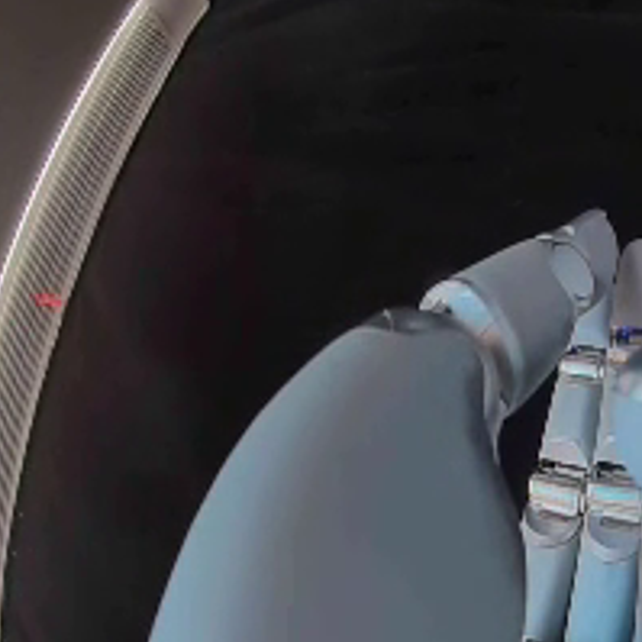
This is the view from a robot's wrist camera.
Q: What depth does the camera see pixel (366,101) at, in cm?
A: Approximately 83.3 cm.
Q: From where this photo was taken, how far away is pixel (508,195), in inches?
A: Pixel (508,195) sits about 23.4 in away.
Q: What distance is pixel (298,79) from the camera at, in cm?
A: 99.1 cm, roughly.
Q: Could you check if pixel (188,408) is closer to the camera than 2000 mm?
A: Yes.
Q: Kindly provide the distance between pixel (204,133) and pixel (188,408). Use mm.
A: 597 mm
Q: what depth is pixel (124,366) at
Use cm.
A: 98.6 cm or so.
